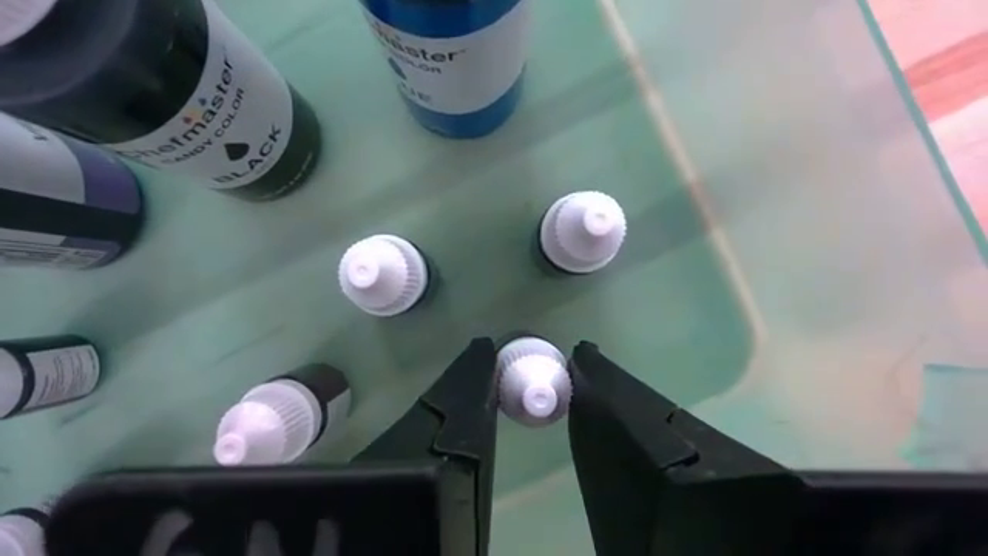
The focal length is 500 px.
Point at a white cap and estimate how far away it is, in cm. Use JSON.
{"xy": [382, 263], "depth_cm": 10.6}
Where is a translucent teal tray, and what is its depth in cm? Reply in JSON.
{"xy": [783, 295], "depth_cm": 14.4}
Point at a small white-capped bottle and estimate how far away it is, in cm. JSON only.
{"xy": [533, 377], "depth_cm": 9.3}
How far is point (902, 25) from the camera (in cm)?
14.7
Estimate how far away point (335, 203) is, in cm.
14.3
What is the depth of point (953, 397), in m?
0.145
